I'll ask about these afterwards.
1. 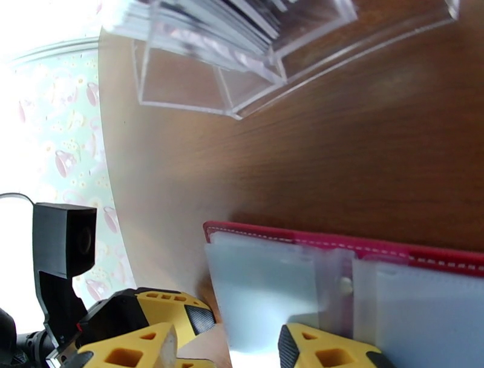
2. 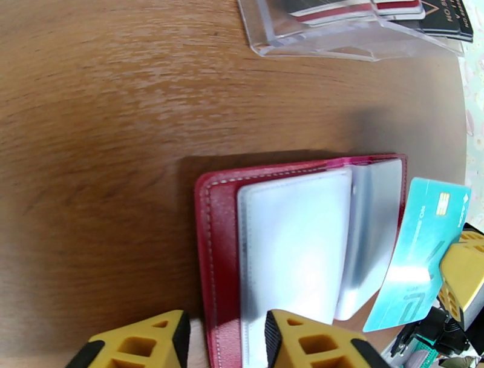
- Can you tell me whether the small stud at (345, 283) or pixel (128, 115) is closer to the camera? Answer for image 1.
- The small stud at (345, 283).
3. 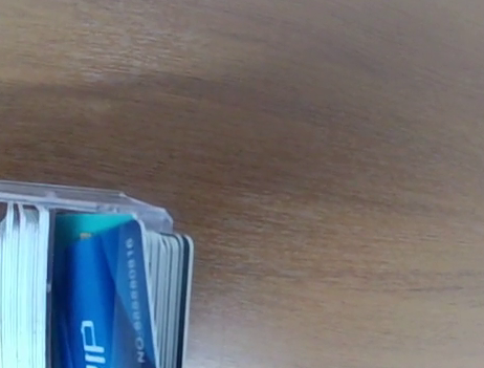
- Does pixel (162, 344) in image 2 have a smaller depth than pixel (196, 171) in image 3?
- Yes.
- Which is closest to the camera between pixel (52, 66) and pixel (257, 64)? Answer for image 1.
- Pixel (257, 64).
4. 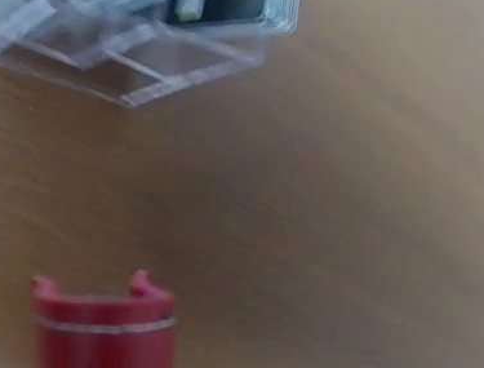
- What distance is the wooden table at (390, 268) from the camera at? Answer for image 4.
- Around 277 mm.
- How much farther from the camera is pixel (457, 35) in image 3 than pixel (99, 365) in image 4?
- 124 mm.
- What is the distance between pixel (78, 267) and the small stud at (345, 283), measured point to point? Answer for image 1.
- Around 134 mm.
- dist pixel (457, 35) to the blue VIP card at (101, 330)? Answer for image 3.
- Around 194 mm.
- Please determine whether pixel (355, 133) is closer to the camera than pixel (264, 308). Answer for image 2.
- No.
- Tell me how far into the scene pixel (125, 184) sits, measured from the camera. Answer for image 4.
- Around 208 mm.
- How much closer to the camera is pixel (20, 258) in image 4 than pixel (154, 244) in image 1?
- 93 mm.
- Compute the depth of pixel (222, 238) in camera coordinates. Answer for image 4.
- Around 226 mm.
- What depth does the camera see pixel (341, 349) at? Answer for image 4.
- Around 252 mm.
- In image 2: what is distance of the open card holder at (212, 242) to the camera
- Around 84 mm.
